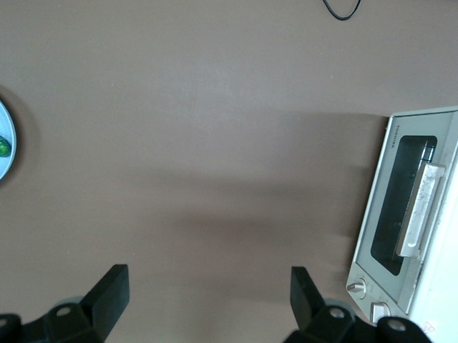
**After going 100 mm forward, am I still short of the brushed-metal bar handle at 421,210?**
yes

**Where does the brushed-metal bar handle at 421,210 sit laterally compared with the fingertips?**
269 mm right

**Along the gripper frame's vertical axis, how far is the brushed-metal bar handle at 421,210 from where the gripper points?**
28 mm down

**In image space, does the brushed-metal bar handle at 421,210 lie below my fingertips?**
no

